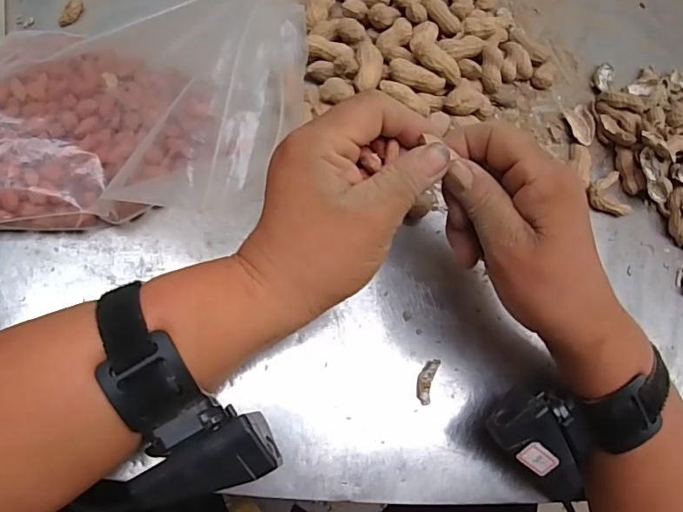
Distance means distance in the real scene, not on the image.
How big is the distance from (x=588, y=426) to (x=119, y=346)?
0.235m

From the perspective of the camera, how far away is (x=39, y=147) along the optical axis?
0.263 meters

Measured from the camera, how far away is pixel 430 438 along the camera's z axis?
11.30 inches

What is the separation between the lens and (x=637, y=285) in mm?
354

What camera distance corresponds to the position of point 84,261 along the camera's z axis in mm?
279

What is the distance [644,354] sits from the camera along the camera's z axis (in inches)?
9.33

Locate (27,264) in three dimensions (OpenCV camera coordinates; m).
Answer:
(-0.179, 0.001, 0.270)

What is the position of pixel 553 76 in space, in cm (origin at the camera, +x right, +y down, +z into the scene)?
(16.6, -14.2, 37.9)

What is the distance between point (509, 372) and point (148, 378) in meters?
0.209

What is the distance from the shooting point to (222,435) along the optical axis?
0.220 meters

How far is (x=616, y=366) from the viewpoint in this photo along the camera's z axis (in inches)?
9.11

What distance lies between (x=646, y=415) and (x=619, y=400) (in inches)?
0.74

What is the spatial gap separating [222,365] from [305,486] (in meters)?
0.094

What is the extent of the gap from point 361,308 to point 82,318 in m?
0.154

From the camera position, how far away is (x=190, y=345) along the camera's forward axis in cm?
21.1

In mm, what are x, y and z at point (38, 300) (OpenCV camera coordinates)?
(-169, 21, 265)

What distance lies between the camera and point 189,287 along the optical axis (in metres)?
0.217
